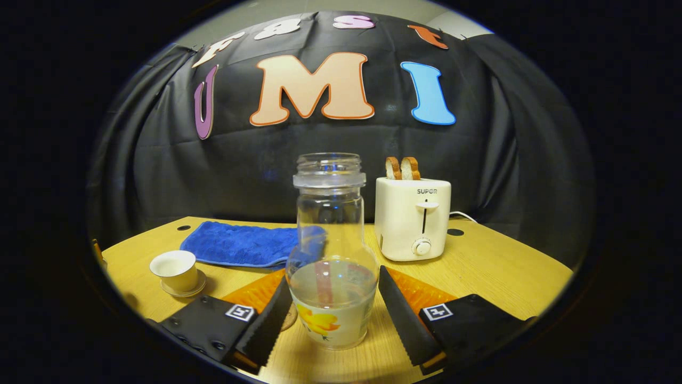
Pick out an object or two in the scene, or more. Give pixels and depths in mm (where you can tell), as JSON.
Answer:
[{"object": "white toaster", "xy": [412, 219], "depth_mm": 271}, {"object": "clear water bottle", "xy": [332, 272]}]

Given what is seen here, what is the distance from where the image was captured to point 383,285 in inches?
4.86

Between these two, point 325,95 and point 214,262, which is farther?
point 325,95

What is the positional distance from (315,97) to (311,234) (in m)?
0.510

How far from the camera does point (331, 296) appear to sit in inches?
3.22

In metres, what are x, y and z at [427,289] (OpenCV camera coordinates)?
(0.060, 0.075, 0.091)

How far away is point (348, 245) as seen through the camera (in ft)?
0.304

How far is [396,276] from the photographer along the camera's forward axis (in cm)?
11.8

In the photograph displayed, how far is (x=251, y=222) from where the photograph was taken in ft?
1.882

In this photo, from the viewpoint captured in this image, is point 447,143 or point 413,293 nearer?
point 413,293

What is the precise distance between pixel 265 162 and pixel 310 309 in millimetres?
517

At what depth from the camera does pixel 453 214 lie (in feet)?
1.725

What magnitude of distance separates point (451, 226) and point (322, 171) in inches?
21.60

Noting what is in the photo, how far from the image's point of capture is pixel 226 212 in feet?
1.810

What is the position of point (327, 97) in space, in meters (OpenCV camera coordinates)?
(-0.044, -0.345, 0.439)

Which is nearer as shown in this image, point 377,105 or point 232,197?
point 377,105

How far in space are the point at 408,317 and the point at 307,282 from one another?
0.063 meters

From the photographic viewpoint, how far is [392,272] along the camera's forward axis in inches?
4.93
